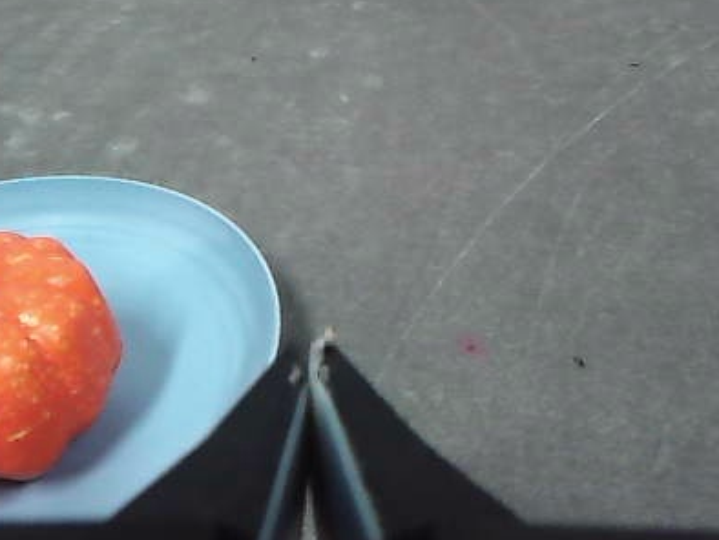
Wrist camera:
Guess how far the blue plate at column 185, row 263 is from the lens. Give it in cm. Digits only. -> 33.0
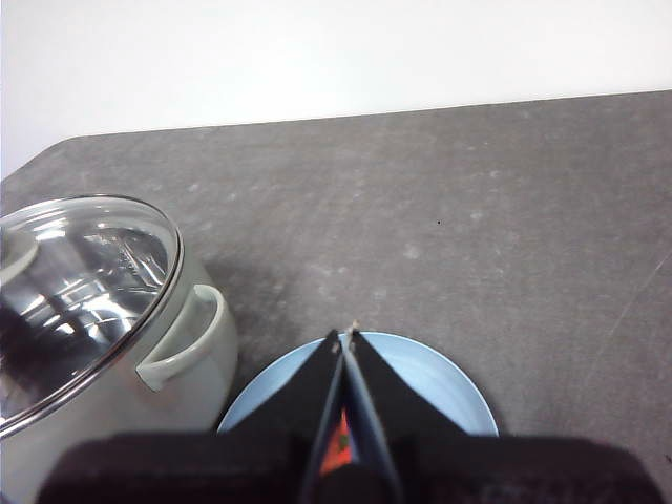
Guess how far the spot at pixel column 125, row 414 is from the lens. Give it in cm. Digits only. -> 28.4
